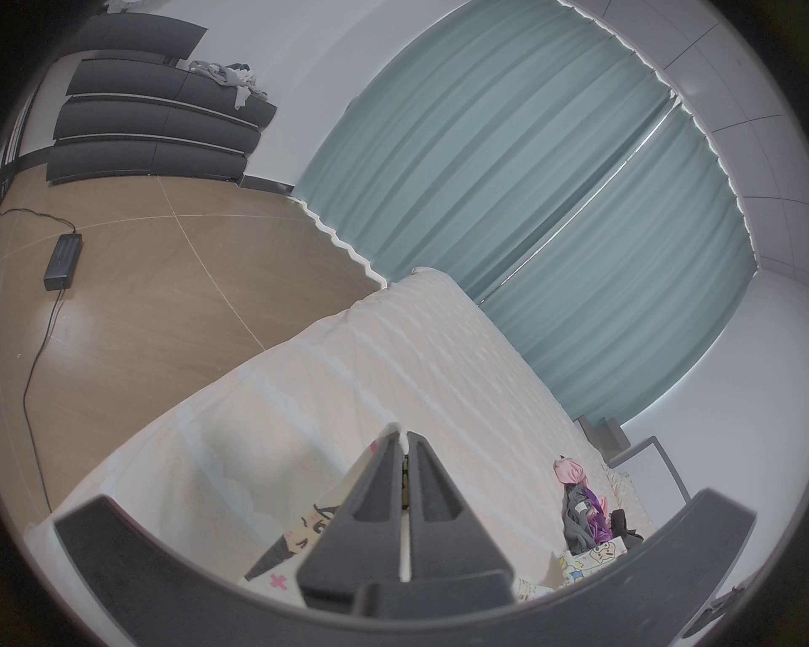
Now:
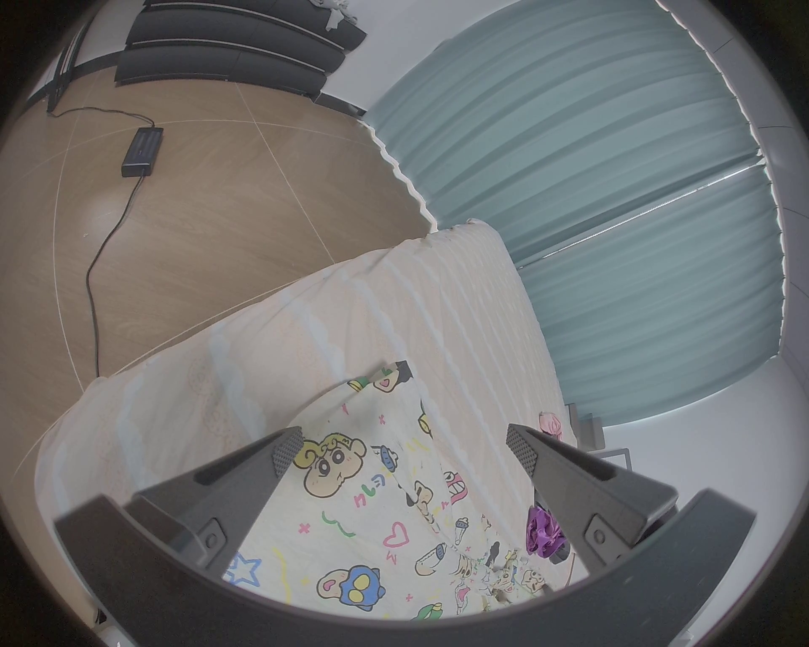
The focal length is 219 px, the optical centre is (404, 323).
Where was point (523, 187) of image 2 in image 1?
[460, 222]
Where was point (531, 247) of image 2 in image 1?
[485, 278]
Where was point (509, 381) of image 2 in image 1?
[502, 460]
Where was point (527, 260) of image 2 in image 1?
[485, 293]
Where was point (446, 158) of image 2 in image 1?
[379, 214]
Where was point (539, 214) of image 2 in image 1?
[484, 243]
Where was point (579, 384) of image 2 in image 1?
[580, 396]
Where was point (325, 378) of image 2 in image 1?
moved
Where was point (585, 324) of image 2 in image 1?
[566, 336]
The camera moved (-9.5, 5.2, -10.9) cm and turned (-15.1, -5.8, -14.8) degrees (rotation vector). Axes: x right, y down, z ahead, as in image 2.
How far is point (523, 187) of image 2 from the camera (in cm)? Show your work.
Match in image 1: (460, 222)
Lens distortion: too large to triangulate
Depth ≈ 113.8 cm
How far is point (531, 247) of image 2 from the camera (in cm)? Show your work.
Match in image 1: (485, 278)
Lens distortion: too large to triangulate
Depth ≈ 127.4 cm
